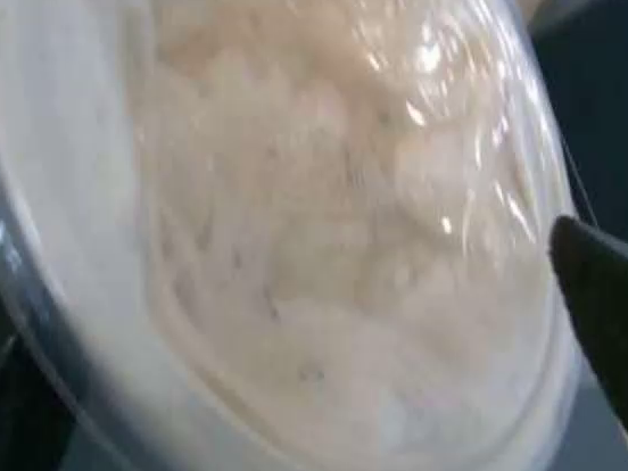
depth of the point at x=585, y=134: 40 cm.
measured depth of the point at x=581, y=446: 33 cm.
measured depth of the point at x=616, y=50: 37 cm.
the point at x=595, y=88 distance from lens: 38 cm.
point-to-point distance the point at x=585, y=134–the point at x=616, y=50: 5 cm.
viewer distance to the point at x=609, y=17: 36 cm.
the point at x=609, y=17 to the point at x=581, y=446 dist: 21 cm.
